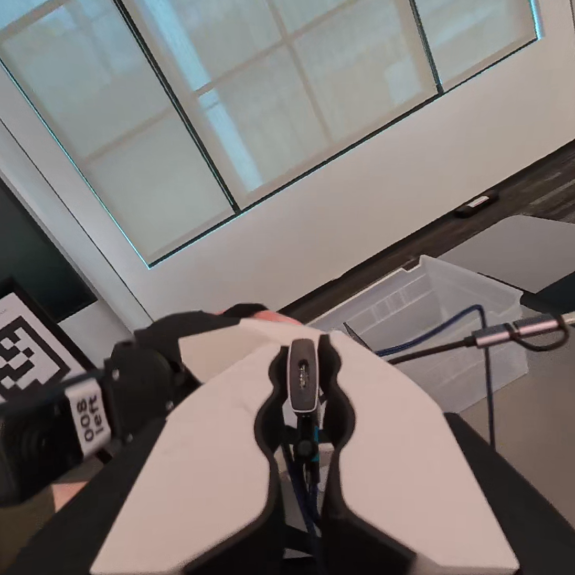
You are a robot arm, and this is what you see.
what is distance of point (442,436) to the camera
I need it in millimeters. about 82 millimeters
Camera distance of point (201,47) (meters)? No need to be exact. about 2.81 meters
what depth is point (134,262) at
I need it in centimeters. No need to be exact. about 292 centimeters
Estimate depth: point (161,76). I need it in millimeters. about 2799 millimeters
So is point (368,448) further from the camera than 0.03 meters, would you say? yep
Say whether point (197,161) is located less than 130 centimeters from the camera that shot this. nope
